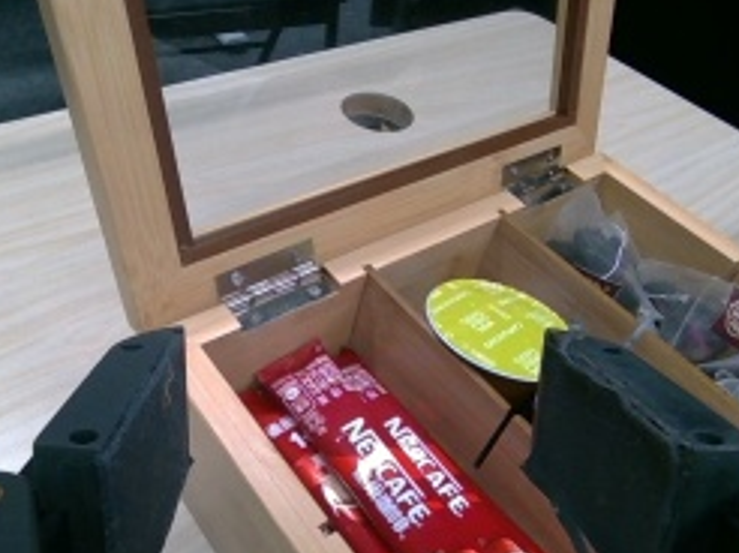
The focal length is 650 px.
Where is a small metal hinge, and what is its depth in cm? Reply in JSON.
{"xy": [280, 281], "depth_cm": 21.9}
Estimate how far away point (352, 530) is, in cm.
19.3
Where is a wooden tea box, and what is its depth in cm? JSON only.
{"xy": [358, 160], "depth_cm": 23.4}
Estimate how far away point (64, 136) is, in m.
0.379
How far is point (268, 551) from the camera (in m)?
0.178
